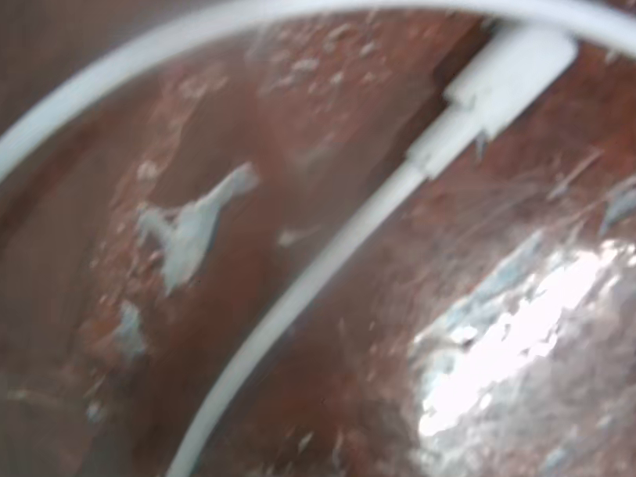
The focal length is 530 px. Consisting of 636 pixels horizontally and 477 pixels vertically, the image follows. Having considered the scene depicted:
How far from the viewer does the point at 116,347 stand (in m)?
0.096

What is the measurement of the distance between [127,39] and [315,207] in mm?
42

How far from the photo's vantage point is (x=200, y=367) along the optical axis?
0.097 metres

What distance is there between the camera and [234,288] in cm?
9.5

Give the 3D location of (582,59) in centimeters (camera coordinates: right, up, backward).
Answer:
(4.0, 2.6, -9.0)

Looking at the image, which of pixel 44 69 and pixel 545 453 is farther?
pixel 545 453

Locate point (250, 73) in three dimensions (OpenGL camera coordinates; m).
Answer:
(-0.012, 0.026, -0.087)

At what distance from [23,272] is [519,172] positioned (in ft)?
0.293

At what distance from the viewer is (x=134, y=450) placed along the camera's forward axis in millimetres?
100

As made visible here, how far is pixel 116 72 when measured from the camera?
0.085 m

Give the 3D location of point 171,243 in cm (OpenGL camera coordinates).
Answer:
(-2.7, -0.1, -9.2)

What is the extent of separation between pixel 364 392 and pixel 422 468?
18mm

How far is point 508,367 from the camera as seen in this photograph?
101mm

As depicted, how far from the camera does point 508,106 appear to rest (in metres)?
0.087

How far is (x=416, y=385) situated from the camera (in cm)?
10.1

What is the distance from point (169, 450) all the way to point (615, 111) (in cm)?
9.6

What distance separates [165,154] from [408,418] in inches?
2.51

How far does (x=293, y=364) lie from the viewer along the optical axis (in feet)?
0.323
